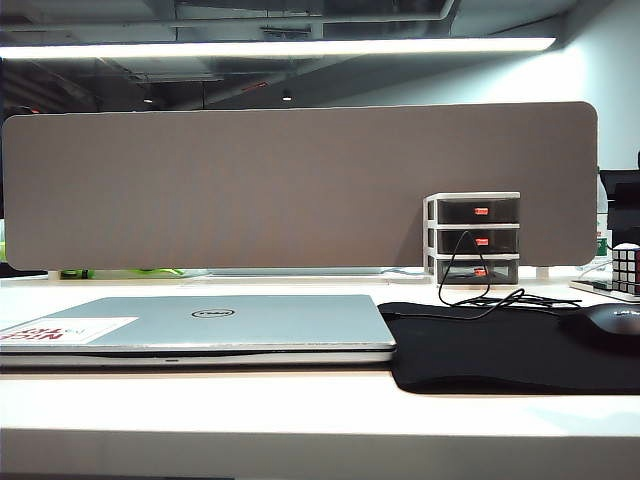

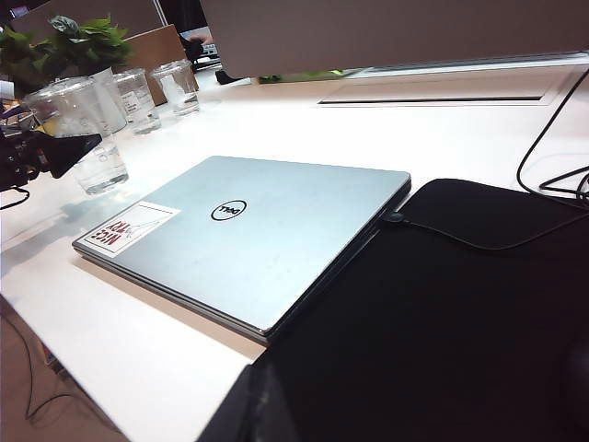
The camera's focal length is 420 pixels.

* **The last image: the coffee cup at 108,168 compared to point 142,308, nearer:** point 142,308
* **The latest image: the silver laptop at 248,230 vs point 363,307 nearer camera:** point 363,307
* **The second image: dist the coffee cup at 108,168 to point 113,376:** 363 millimetres
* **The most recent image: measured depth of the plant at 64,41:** 876 millimetres
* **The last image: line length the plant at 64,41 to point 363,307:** 900 millimetres
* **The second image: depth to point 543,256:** 293 millimetres
